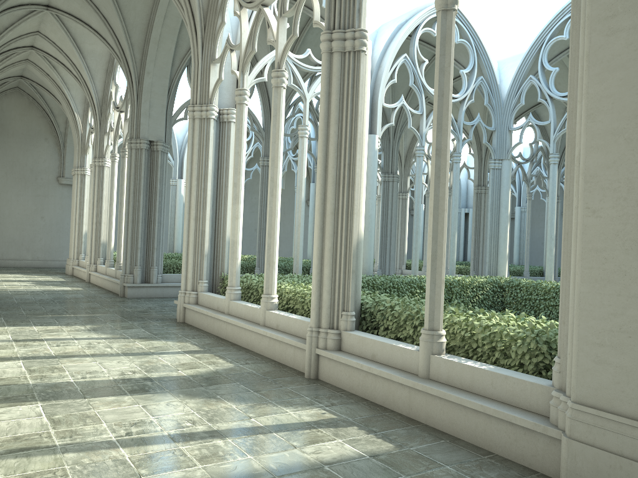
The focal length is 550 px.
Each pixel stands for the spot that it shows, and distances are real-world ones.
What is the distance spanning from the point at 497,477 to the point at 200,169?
310 inches

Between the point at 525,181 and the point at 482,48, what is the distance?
9.96 m

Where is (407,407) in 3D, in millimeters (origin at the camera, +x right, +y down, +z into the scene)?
(820, 1574, 5140)

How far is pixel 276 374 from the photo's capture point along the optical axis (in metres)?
6.52

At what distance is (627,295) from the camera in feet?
11.2

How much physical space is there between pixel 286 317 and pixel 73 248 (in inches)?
636

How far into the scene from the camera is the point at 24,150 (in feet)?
79.1

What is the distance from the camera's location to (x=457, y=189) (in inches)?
557

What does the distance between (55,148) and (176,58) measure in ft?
43.3

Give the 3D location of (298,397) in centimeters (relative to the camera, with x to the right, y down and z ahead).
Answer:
(-21, 161, 561)

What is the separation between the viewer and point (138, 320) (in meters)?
10.3

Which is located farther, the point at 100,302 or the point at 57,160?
the point at 57,160

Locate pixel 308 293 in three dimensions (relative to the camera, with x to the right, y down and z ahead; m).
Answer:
(-0.14, 0.76, 7.67)

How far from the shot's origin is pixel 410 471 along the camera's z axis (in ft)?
12.7

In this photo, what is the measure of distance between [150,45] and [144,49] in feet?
0.74

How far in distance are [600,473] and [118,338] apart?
687 centimetres

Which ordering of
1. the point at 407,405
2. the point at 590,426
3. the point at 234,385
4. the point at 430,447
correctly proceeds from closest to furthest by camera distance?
the point at 590,426 < the point at 430,447 < the point at 407,405 < the point at 234,385

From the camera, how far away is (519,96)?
1458cm

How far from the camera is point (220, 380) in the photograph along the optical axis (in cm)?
615

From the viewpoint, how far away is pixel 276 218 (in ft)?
26.2

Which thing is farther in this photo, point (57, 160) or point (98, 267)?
point (57, 160)

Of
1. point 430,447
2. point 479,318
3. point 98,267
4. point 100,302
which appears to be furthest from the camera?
point 98,267
